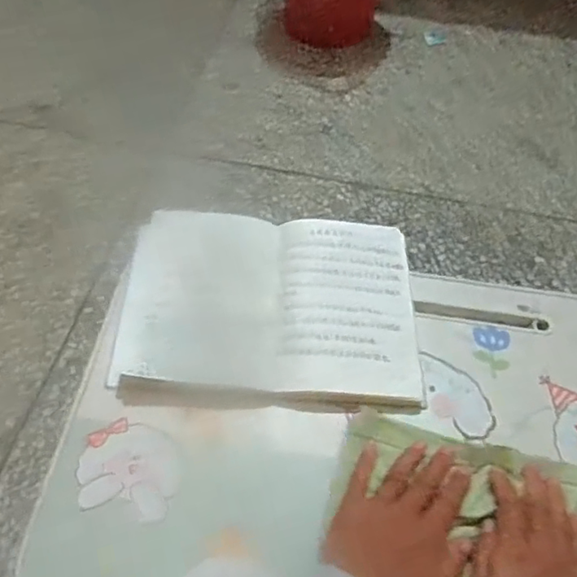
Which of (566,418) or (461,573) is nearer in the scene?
(461,573)

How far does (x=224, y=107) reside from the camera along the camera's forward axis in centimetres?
110.9

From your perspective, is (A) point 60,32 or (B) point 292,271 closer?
(B) point 292,271

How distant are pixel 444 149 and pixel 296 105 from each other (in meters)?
0.29

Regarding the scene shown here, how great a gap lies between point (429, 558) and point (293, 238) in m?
0.32

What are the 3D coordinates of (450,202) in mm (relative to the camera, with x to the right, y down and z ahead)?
(271, -143, 1000)

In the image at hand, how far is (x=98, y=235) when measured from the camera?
915mm

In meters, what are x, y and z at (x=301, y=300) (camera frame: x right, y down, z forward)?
(0.010, 0.014, 0.558)

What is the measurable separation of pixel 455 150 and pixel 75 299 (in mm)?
719

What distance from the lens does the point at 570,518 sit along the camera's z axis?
0.46 metres

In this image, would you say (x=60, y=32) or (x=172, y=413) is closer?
(x=172, y=413)

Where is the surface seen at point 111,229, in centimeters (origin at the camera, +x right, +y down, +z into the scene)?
(-29.7, -9.6, 92.7)

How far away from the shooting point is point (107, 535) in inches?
16.77

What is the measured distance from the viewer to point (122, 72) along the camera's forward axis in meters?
1.16

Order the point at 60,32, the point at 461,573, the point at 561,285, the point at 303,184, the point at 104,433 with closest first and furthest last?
the point at 461,573 < the point at 104,433 < the point at 561,285 < the point at 303,184 < the point at 60,32

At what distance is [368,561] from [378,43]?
1.09 m

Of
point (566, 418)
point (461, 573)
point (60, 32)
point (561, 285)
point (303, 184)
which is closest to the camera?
point (461, 573)

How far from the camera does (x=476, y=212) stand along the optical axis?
98.9 centimetres

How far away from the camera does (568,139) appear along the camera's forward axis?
3.602 ft

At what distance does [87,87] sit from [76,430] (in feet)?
2.83

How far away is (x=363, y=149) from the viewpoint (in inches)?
42.05

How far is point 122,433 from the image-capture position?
473mm

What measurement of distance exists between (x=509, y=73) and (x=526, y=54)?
76 millimetres
